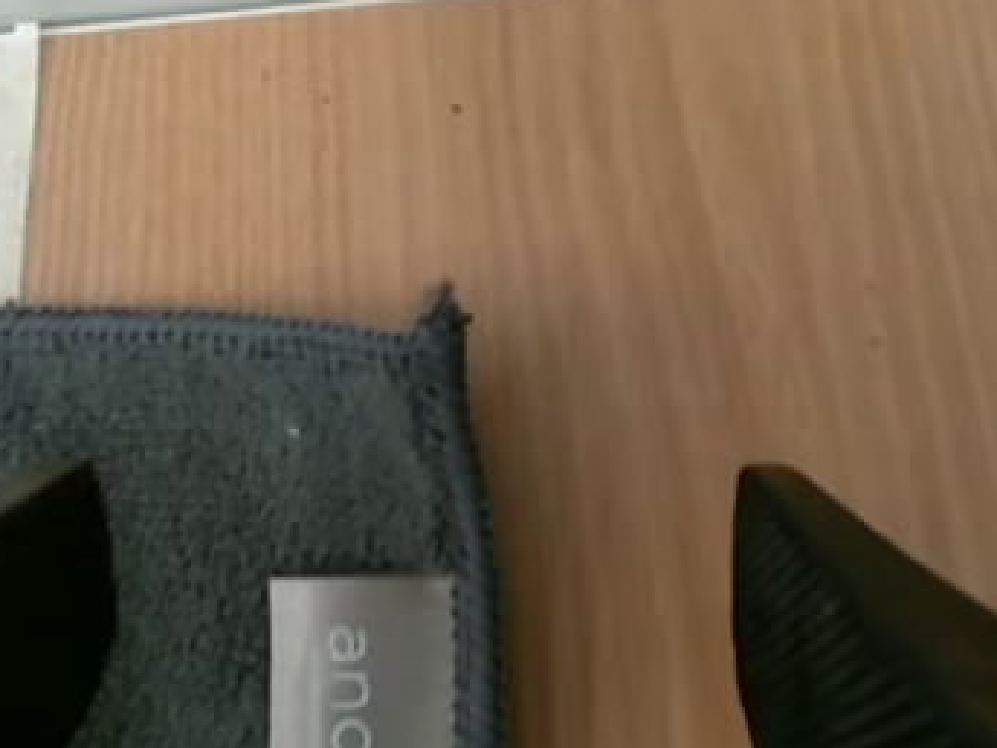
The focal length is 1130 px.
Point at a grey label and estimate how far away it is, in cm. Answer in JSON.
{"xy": [366, 708], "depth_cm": 14.2}
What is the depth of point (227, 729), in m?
0.143
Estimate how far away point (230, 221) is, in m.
0.162
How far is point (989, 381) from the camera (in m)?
0.147
